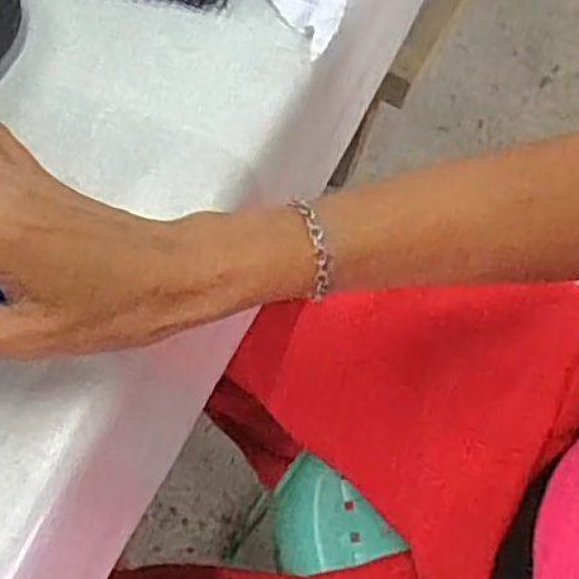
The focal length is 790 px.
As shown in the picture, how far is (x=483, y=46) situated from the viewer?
4.332ft

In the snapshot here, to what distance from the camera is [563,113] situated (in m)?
1.287

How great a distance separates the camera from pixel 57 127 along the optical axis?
15.45 inches

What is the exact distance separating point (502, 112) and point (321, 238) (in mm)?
1043

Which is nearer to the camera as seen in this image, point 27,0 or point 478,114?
point 27,0

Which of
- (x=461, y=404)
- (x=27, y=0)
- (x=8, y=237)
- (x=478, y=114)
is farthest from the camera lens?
(x=478, y=114)

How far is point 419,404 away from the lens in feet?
1.735

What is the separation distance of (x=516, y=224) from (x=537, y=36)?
1.092m

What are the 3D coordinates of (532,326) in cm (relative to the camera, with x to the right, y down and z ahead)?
(15.1, 2.1, 51.5)

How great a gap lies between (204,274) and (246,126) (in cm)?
10.9

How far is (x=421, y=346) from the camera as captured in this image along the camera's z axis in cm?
52.9

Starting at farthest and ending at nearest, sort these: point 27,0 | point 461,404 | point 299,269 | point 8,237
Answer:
1. point 461,404
2. point 27,0
3. point 299,269
4. point 8,237

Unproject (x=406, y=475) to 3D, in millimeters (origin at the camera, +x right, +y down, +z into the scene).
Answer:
(73, 116, 528)

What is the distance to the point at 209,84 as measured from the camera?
40.2 centimetres

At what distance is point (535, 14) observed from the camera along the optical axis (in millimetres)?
1327

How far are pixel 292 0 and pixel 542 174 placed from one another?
163mm

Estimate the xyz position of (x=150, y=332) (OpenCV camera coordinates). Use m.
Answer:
(-0.056, 0.017, 0.313)

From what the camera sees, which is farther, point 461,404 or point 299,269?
point 461,404

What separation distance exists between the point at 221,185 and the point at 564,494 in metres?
0.231

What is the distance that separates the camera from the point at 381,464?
53.9cm

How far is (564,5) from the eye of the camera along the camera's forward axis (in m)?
1.322

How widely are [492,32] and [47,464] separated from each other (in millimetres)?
1197
